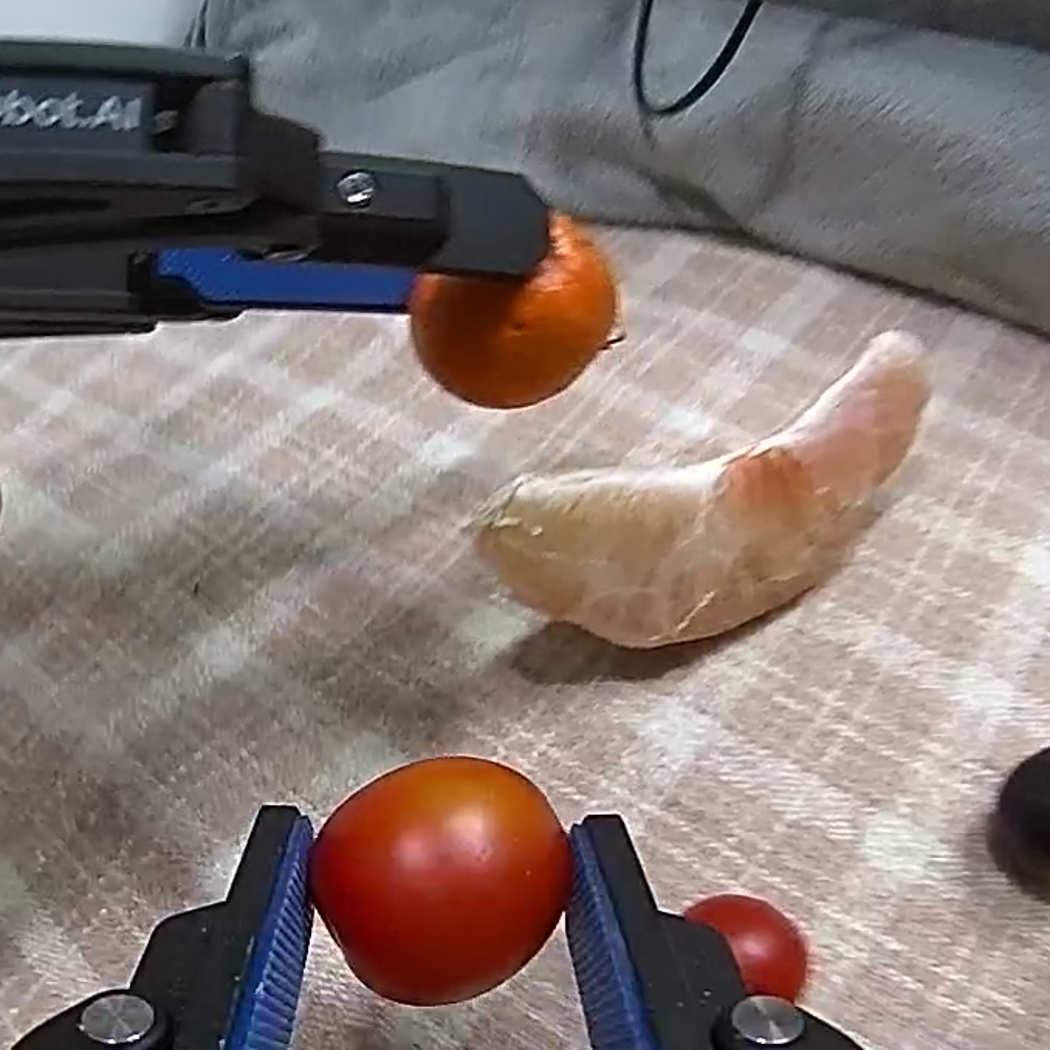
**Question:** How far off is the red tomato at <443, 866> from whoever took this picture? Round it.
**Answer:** 11cm.

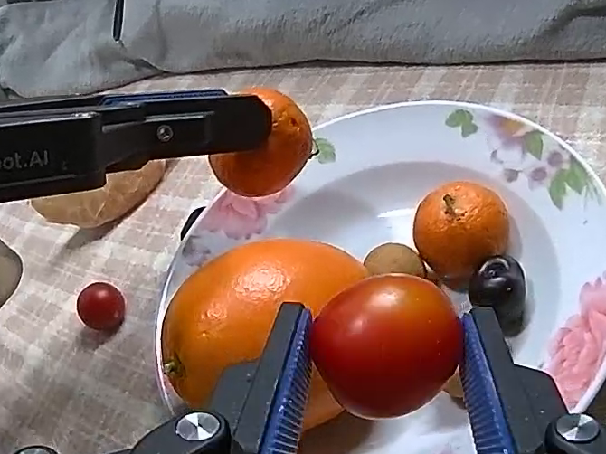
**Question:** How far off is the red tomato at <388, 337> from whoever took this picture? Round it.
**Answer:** 11cm.

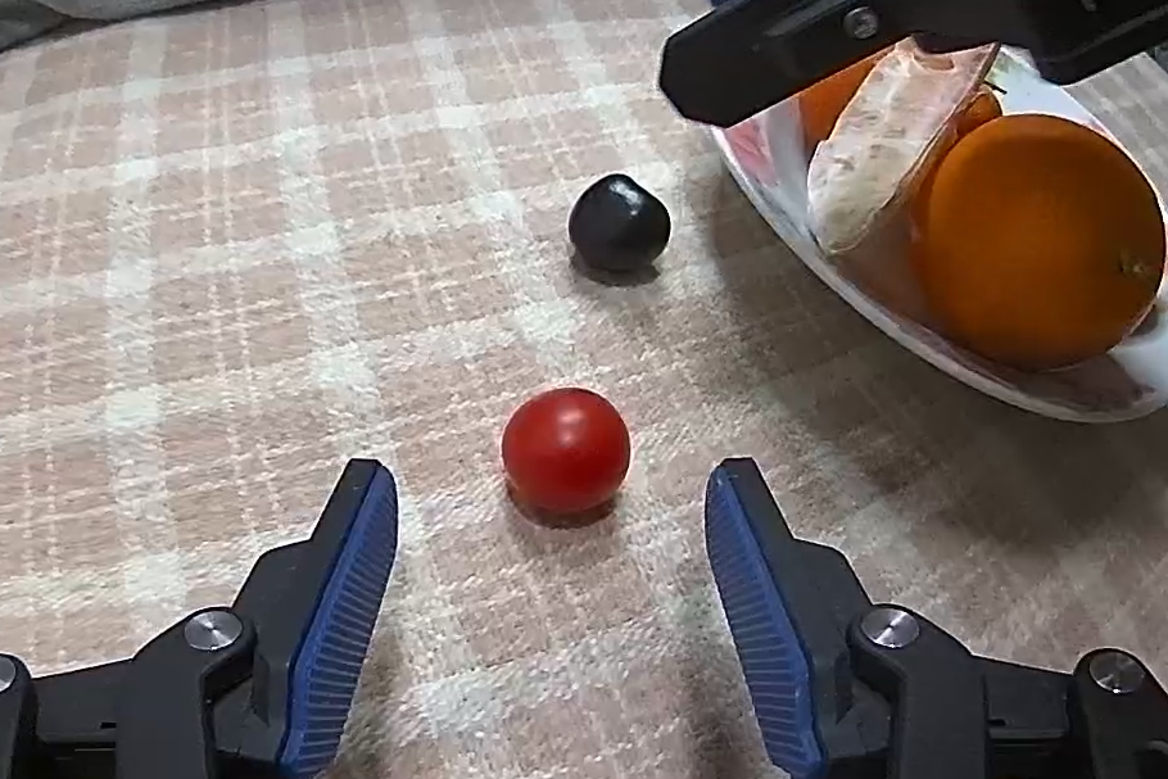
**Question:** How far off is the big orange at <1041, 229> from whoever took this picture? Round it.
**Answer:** 15cm.

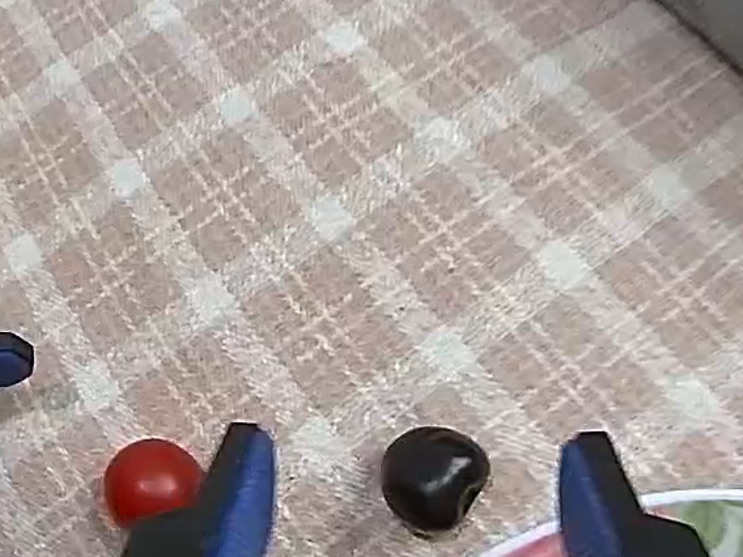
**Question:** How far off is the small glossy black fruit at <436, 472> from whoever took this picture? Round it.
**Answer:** 17cm.

